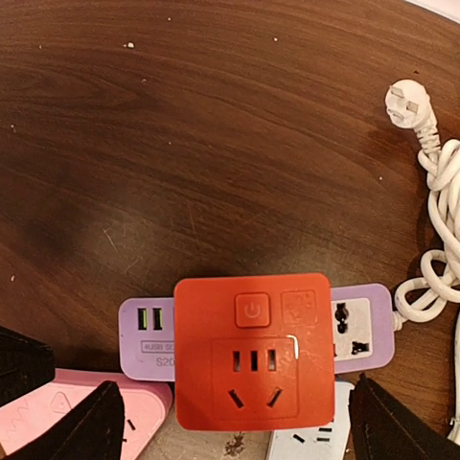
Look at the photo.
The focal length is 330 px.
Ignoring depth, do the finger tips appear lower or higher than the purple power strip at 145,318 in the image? lower
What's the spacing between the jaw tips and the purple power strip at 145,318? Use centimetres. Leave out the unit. 10
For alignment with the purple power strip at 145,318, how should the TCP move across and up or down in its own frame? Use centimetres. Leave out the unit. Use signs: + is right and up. [-5, -3]
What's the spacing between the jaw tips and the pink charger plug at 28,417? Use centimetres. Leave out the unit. 16
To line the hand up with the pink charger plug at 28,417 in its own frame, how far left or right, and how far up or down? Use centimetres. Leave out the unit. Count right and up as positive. [-13, -9]
